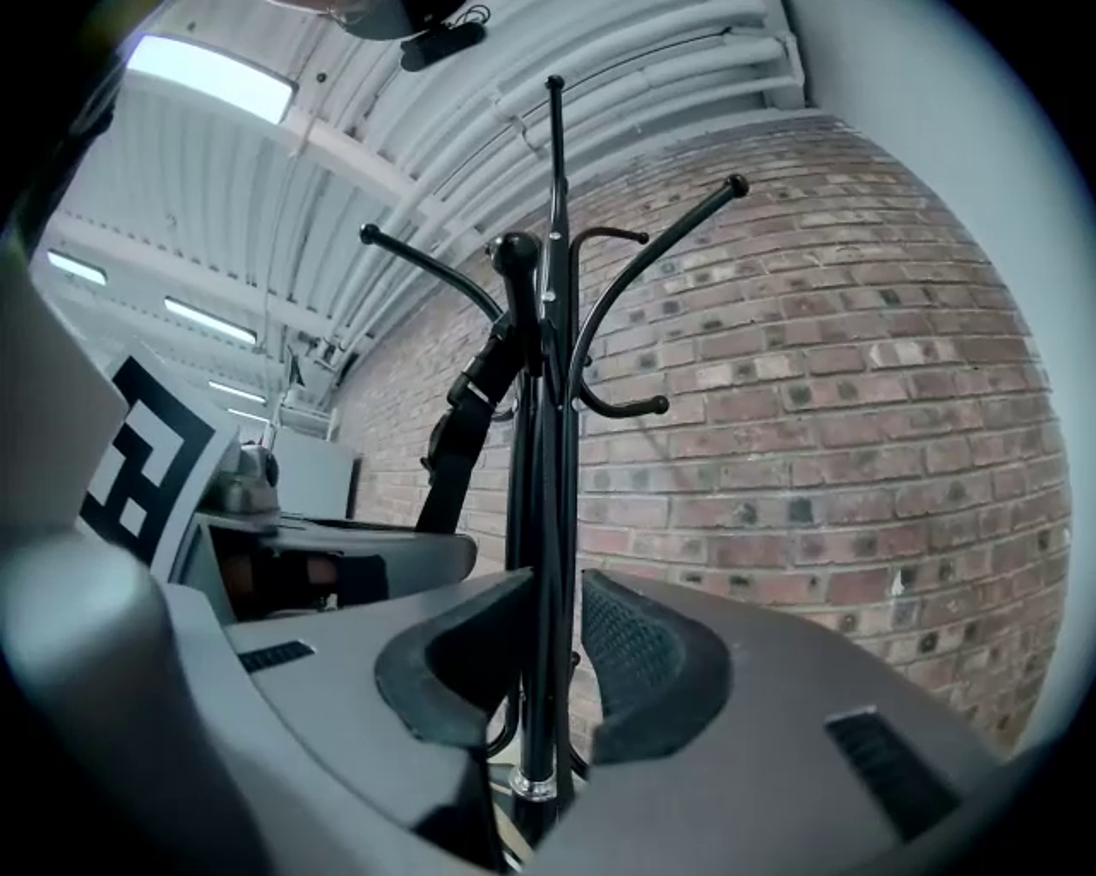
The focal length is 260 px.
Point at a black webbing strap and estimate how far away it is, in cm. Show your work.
Location: (458, 437)
Endpoints: (444, 416), (487, 433)
Size in the image = √((487 - 444)² + (433 - 416)²) = 46 px
Actual size ≈ 2.7 cm
Distance from the camera = focal length · actual size / size in the image = 260 · 2.7 / 46 = 15.3 cm
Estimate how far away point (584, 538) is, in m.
0.482
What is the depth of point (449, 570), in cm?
11.6
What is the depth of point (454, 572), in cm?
11.9
